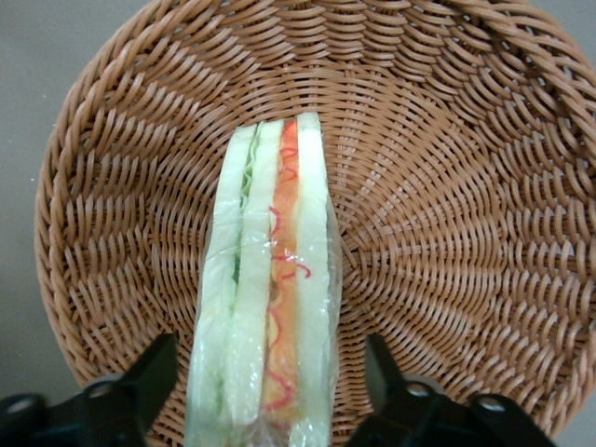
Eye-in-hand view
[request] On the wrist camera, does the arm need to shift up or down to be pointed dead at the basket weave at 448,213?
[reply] Up.
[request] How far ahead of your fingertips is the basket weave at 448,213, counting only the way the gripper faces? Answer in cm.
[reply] 5.2 centimeters.
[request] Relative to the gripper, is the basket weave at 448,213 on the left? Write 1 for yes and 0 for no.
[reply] 0
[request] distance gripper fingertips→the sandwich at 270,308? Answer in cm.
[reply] 4.2 centimeters.
